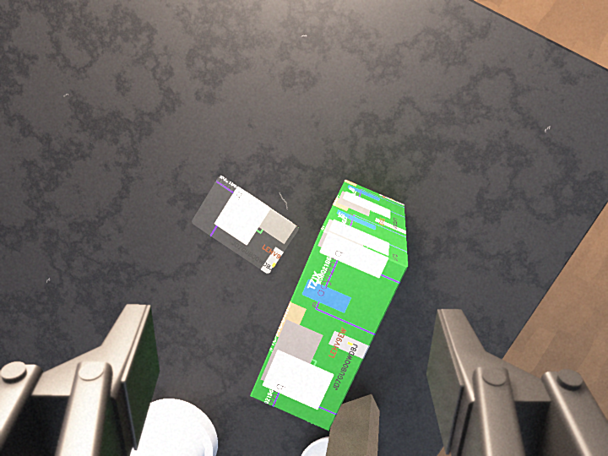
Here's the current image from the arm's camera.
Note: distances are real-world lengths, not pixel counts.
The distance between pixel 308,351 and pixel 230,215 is 206 mm.
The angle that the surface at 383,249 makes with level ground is 90 deg.
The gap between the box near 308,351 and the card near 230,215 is 21 mm.
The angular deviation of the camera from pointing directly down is 16 deg.
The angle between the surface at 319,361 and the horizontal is 0 deg.
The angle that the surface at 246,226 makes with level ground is 0 deg.
